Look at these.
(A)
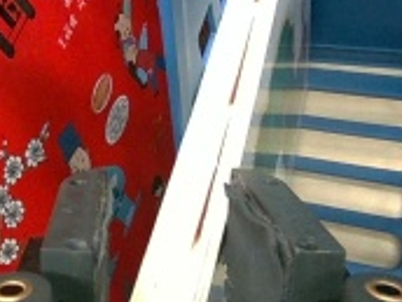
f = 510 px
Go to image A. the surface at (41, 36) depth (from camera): 13 centimetres.
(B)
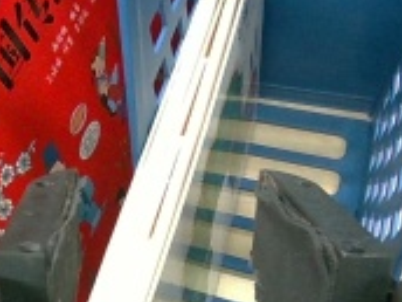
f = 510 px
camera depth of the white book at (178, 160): 16 centimetres.
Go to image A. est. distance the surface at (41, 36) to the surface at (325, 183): 17 centimetres.
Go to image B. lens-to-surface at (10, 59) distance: 15 centimetres.
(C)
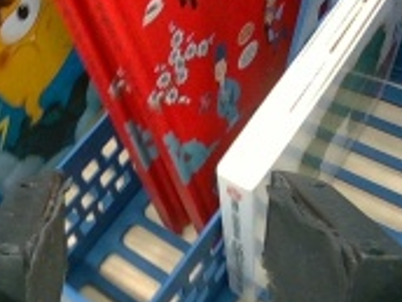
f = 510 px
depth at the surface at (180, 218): 31 centimetres.
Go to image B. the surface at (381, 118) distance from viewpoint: 27 centimetres.
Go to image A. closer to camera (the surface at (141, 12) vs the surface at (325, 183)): The surface at (141, 12).
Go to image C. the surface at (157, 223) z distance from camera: 33 centimetres.
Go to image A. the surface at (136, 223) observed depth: 18 centimetres.
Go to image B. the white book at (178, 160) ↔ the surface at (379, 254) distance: 9 centimetres.
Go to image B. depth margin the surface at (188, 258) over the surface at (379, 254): 10 centimetres.
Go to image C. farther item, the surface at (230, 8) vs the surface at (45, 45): The surface at (45, 45).
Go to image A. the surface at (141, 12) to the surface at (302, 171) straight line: 12 centimetres.
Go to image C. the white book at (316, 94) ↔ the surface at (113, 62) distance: 8 centimetres.
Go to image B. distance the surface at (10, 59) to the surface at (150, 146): 5 centimetres.
